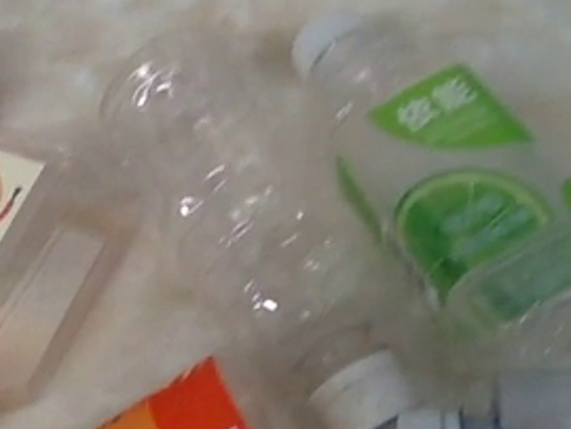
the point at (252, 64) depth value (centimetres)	39.5
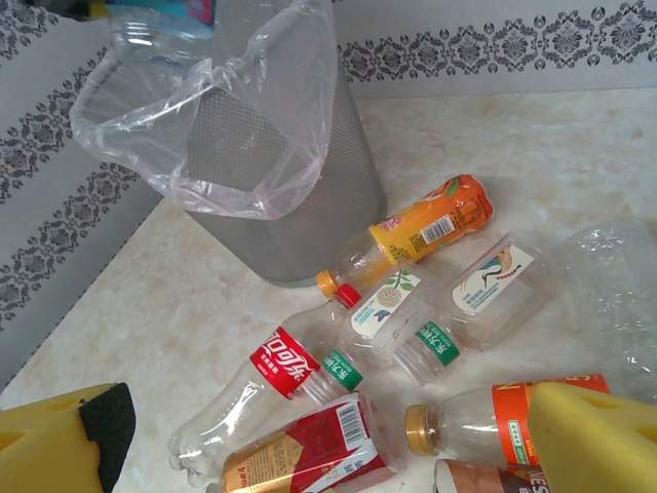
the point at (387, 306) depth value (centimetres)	37.8
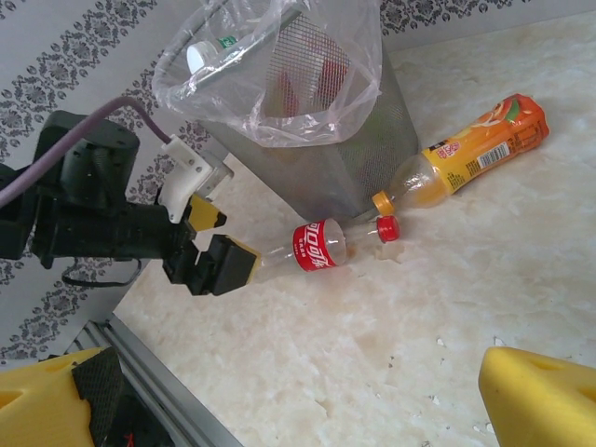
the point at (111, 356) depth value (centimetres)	9.0
